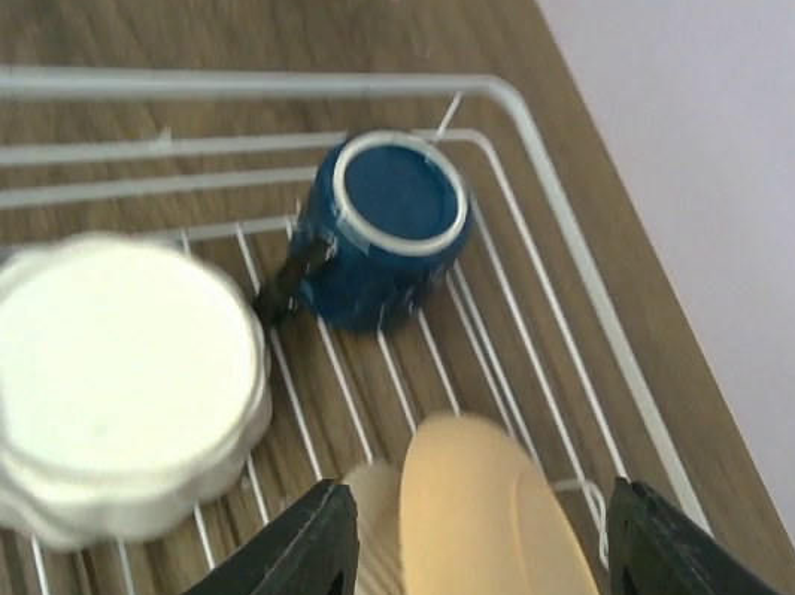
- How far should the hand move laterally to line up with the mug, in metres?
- Left by 0.048 m
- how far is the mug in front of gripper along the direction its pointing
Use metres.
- About 0.196 m
